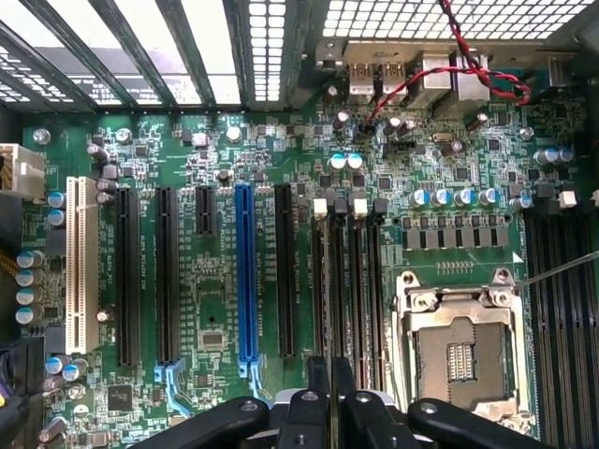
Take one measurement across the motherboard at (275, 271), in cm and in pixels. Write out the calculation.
Actual span ≈ 26.9 cm
Opposite edges: (21, 279), (526, 265)
Span in pixels = √((526 - 21)² + (279 - 265)²) = 505 px
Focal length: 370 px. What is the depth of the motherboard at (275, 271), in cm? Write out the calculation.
Distance from the camera = focal length × actual span / span in pixels = 370 × 26.9 / 505 = 19.7 cm
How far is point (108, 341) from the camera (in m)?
0.189
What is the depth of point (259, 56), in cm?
14.8
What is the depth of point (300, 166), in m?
0.204
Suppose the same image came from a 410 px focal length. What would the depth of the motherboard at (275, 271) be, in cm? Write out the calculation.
Distance from the camera = focal length × actual span / span in pixels = 410 × 26.9 / 505 = 21.8 cm
